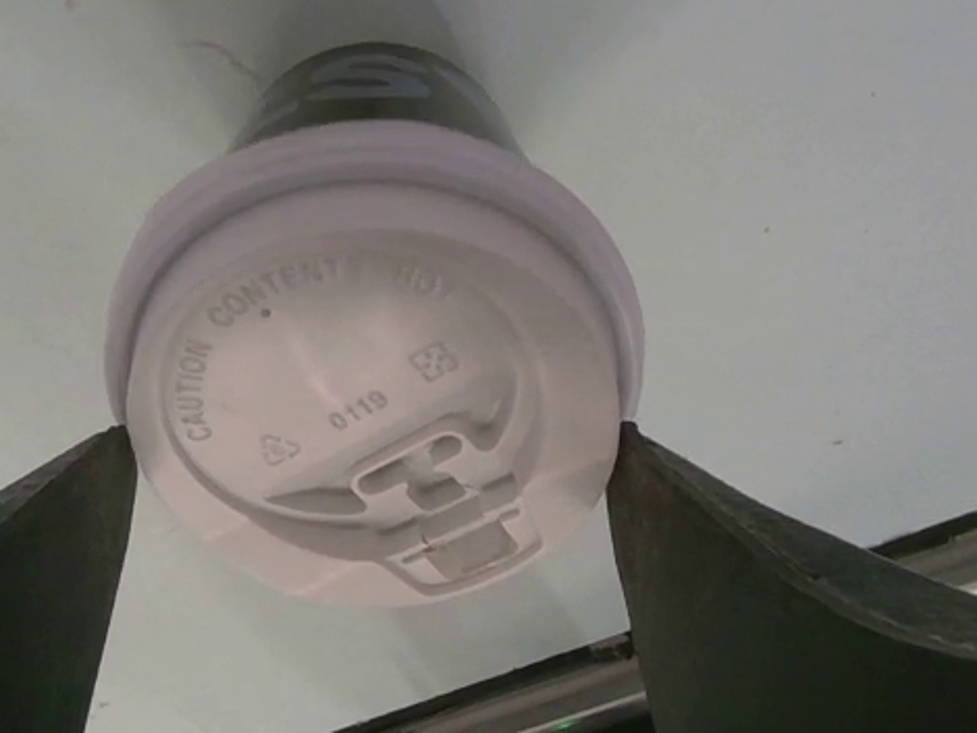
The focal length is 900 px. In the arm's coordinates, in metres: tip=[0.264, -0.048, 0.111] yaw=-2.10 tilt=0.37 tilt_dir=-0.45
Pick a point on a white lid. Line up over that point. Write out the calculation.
White lid: pixel (366, 339)
Spot straight below the gripper: (368, 452)
Offset right in the picture: about 0.000 m
Offset up in the picture: about 0.024 m
Picture right, in the arm's axes = (cos(yaw), sin(yaw)) = (cos(-2.10), sin(-2.10)) = (-0.505, -0.863)
Picture up, in the arm's axes = (-sin(yaw), cos(yaw)) = (0.863, -0.505)
Move = offset right * picture right + offset up * picture up = 0.000 * (-0.505, -0.863) + 0.024 * (0.863, -0.505) = (0.021, -0.012) m
New position = tip + move = (0.264, -0.048) + (0.021, -0.012) = (0.285, -0.060) m
Distance to move = sqrt(0.021^2 + (-0.012)^2) = 0.024 m
Lined up already (within 0.02 m)? 0.024 >= 0.02, so no
